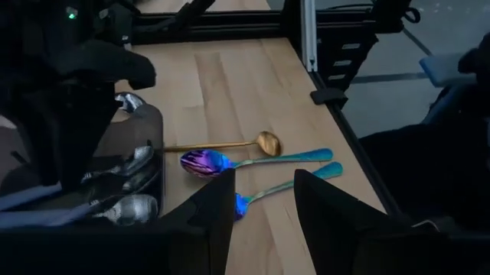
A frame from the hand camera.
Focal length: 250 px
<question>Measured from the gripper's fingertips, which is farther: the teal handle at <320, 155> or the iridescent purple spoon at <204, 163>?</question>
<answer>the teal handle</answer>
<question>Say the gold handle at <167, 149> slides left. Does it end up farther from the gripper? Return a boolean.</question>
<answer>true</answer>
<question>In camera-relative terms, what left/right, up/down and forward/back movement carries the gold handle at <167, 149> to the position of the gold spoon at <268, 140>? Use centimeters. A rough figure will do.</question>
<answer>right 13 cm, up 1 cm, forward 1 cm</answer>
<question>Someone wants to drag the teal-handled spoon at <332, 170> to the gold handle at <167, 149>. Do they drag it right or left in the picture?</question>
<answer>left</answer>
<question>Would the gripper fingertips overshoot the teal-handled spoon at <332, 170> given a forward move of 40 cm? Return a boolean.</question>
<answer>true</answer>
